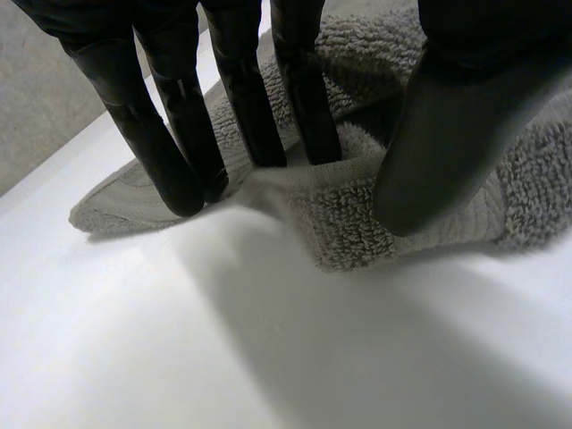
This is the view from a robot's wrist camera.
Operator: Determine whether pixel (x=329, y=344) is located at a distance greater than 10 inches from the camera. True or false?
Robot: False.
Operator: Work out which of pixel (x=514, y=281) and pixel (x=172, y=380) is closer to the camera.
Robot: pixel (x=514, y=281)
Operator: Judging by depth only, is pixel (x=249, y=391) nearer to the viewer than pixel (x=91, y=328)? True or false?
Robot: True.
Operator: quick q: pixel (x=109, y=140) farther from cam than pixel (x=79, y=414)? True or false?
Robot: True.
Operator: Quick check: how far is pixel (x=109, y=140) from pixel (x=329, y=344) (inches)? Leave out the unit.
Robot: 18.6
